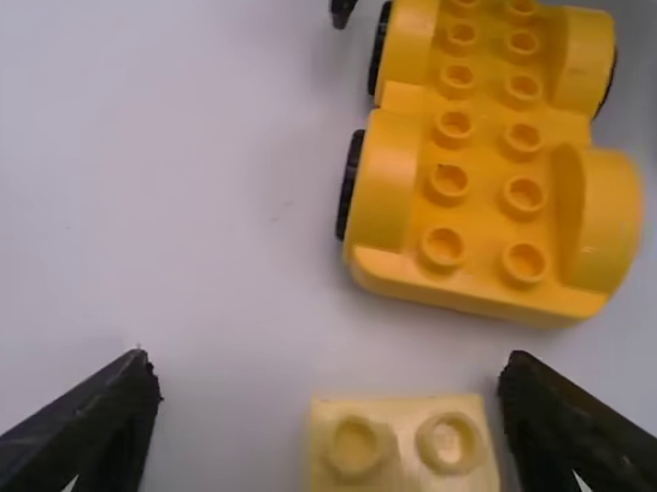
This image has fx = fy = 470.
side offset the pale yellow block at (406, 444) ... right: 0.5 inches
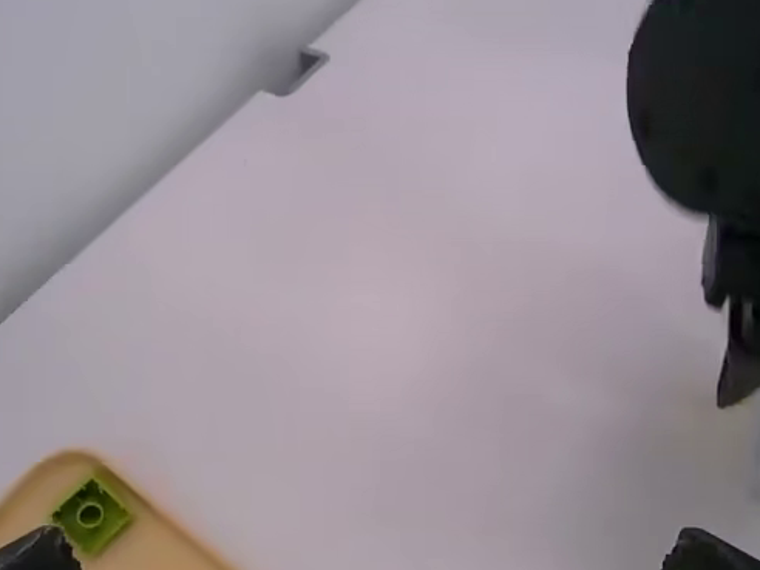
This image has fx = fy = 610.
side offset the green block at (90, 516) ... left: 6.0 inches
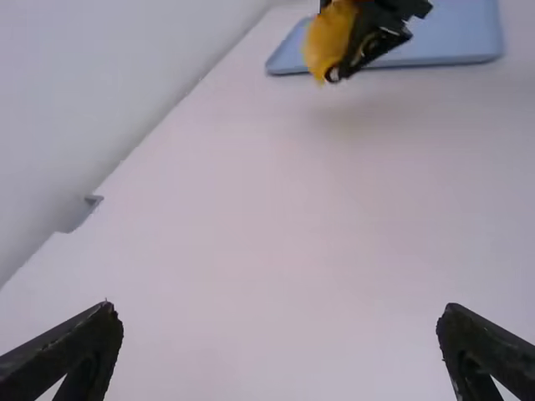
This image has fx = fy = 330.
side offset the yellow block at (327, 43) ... right: 2.2 inches
